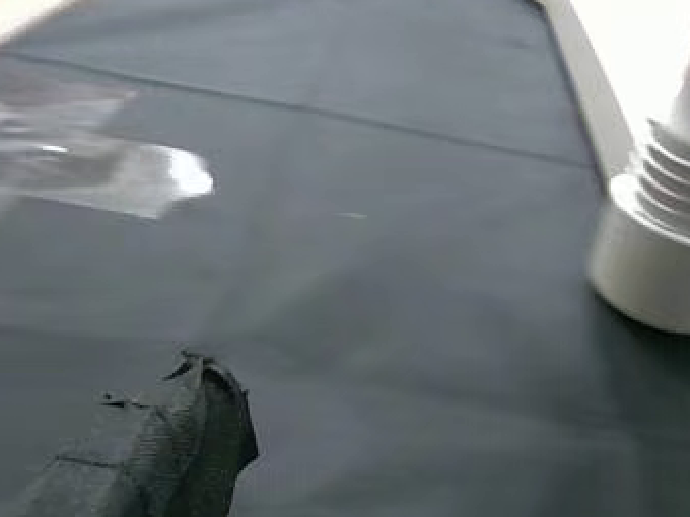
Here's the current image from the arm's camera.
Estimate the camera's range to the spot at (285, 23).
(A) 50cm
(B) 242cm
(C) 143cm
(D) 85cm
(A)

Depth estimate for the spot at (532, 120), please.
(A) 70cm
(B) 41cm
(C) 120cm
(B)

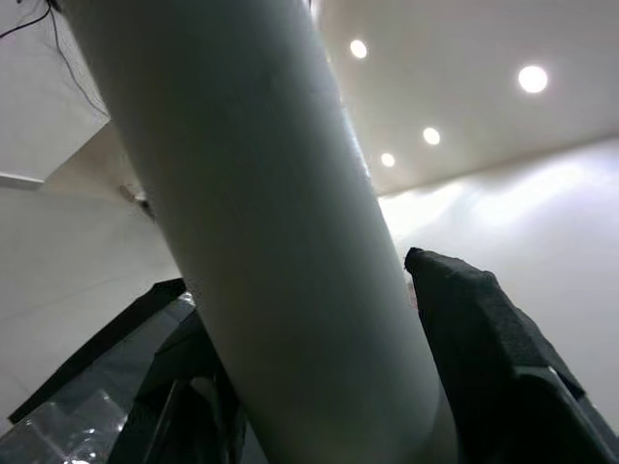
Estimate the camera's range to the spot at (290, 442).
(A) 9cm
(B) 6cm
(B)

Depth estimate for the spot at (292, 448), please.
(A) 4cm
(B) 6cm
(B)

